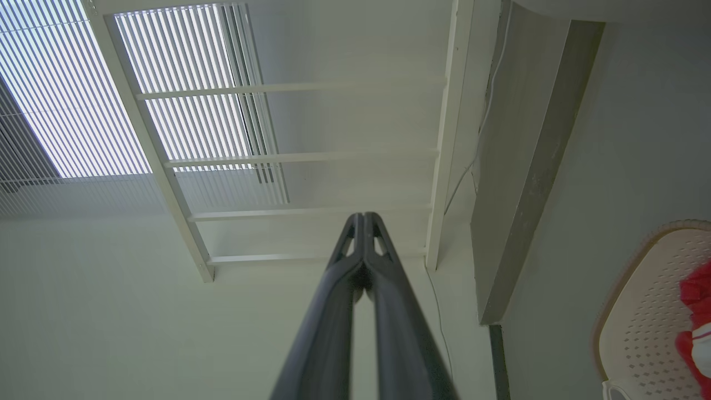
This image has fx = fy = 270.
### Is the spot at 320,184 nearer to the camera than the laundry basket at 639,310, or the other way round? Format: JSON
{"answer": "laundry basket at 639,310"}

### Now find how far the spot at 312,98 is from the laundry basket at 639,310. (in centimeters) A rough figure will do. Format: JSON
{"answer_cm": 92}

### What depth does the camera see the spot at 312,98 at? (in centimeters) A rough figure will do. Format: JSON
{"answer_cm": 91}

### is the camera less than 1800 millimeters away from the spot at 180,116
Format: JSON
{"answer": true}

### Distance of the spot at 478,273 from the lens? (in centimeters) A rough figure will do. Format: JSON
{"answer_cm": 97}

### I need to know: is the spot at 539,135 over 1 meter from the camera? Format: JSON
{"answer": false}

